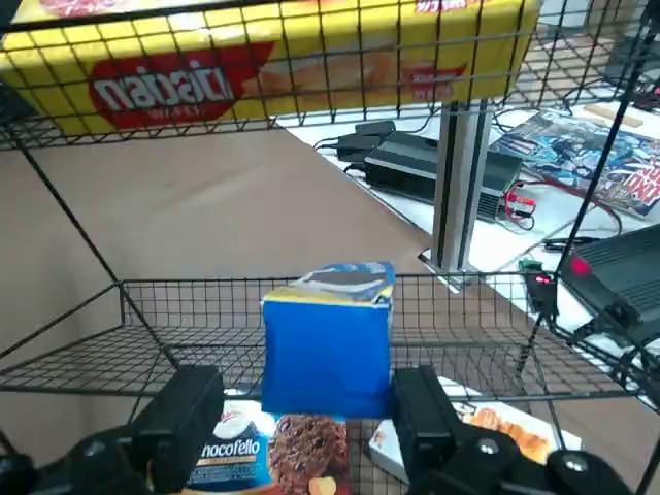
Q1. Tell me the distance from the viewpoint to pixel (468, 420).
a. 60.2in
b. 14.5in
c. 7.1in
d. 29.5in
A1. b

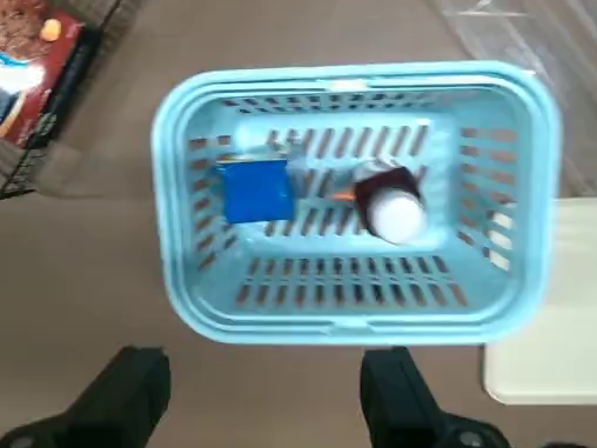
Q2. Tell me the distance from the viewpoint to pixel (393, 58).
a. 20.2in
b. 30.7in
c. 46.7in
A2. a

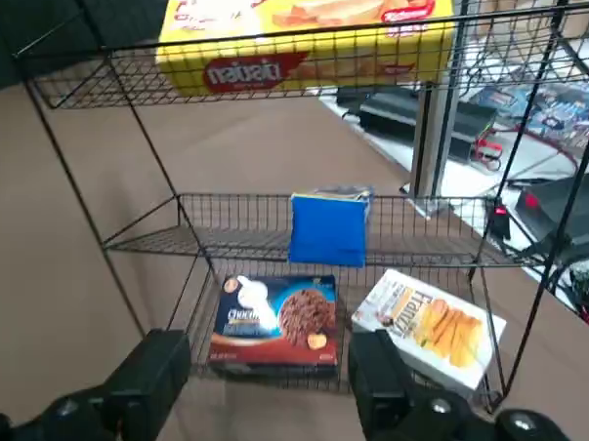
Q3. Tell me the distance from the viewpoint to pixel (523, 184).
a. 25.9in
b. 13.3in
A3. a

